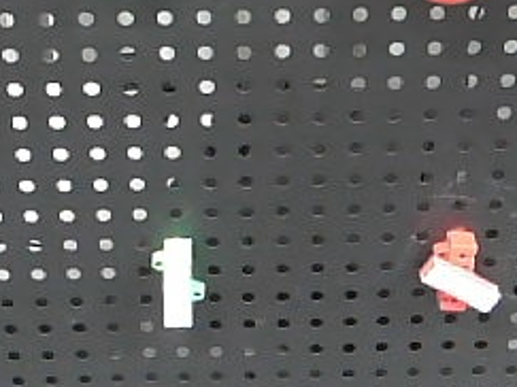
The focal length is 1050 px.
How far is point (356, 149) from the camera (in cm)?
45.1
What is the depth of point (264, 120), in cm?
44.5
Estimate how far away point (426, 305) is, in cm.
49.0
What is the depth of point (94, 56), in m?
0.428
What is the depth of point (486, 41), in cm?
42.9
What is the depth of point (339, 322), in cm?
49.2
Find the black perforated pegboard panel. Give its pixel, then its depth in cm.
(71, 41), 42.2 cm
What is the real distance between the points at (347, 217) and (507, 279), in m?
0.083
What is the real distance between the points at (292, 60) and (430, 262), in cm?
11.5
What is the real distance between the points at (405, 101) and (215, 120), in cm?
8.0
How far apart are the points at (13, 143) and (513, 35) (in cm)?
21.4
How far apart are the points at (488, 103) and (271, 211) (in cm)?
10.6
